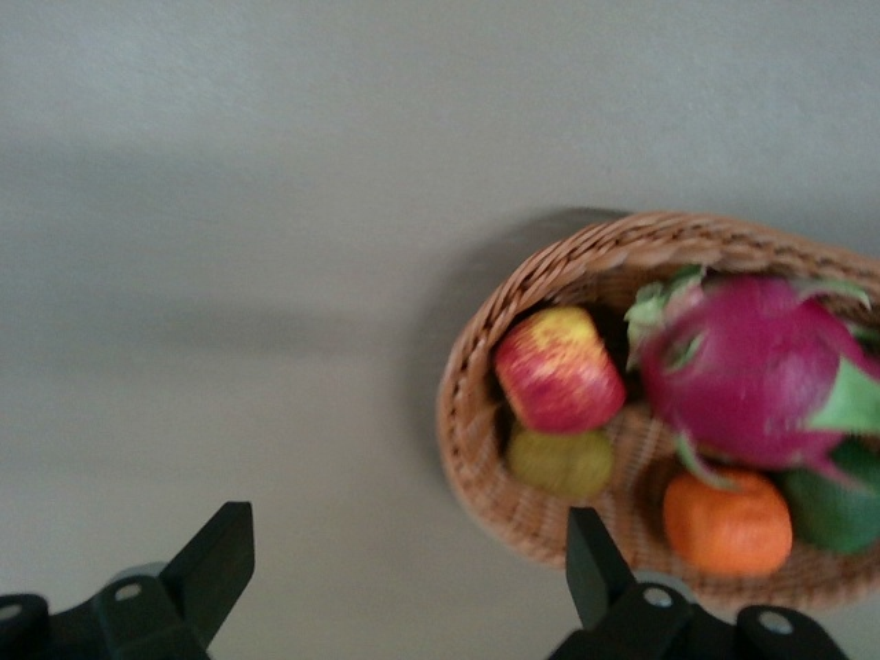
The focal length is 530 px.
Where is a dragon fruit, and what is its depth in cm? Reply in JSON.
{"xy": [759, 378], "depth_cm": 25.6}
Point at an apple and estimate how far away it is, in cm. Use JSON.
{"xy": [560, 381], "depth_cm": 27.9}
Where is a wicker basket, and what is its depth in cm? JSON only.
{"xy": [602, 285], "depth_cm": 33.2}
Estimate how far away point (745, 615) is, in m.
0.099
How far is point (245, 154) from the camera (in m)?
0.327
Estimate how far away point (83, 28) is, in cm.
30.6
